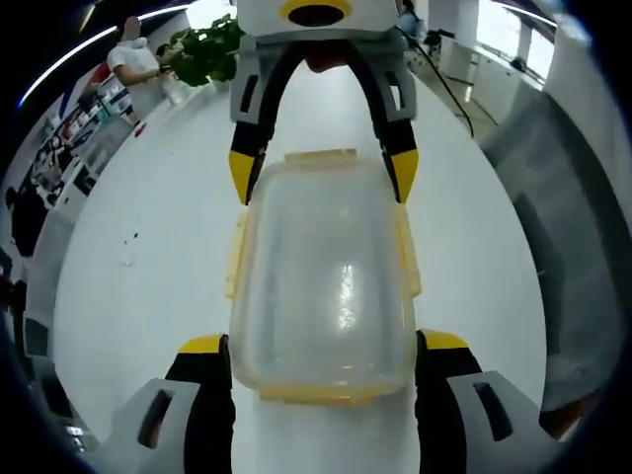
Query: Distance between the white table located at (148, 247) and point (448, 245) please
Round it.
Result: ~0.40 meters
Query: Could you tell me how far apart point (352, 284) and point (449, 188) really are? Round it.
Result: ~0.18 meters
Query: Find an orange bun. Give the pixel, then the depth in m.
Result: Not visible
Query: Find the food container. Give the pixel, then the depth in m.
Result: (326, 281), 0.17 meters
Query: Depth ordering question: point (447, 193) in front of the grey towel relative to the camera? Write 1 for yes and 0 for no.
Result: No grey towel in this image
